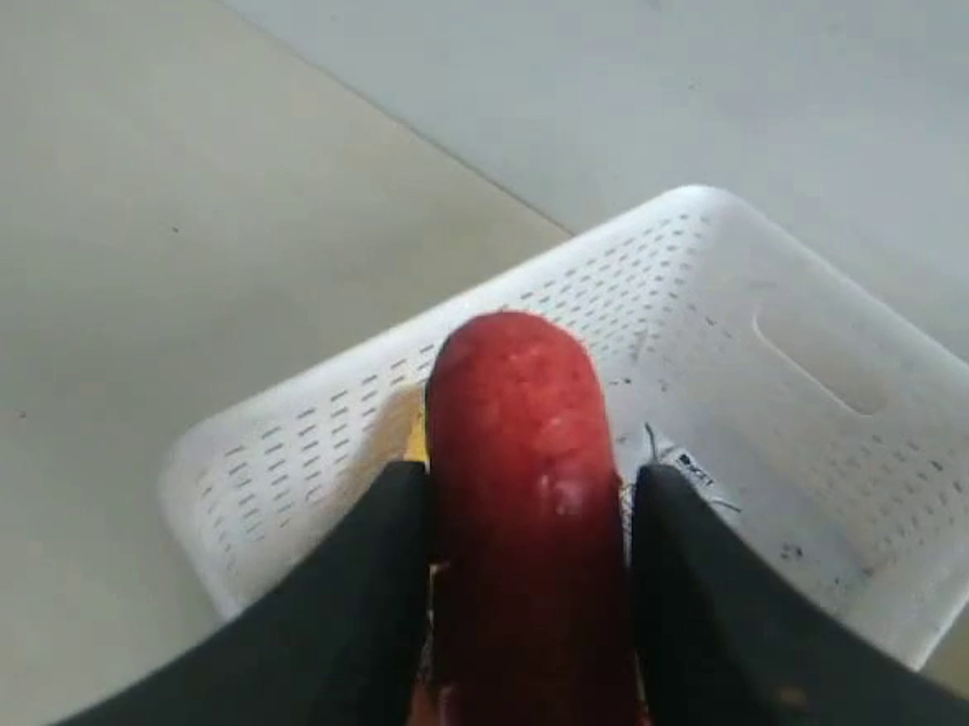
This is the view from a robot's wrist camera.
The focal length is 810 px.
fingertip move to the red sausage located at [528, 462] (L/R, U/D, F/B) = left by 0.1 in, up by 0.8 in and back by 0.5 in
